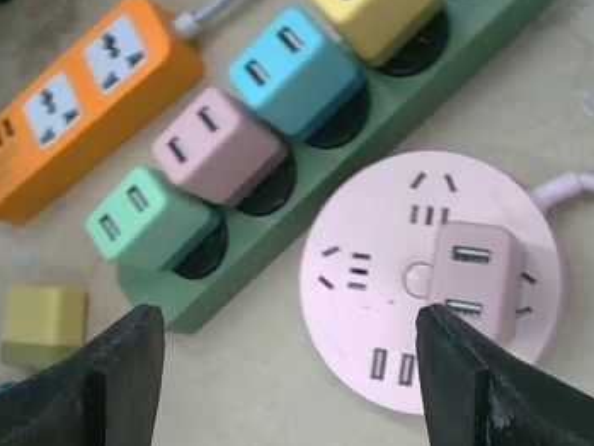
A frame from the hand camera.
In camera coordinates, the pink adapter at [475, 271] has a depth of 22.0 cm.
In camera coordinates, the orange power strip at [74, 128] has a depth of 36.2 cm.
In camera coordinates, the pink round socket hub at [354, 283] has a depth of 28.4 cm.
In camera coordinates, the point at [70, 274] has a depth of 38.8 cm.
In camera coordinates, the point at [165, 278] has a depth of 32.4 cm.
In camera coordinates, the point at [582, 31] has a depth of 28.9 cm.
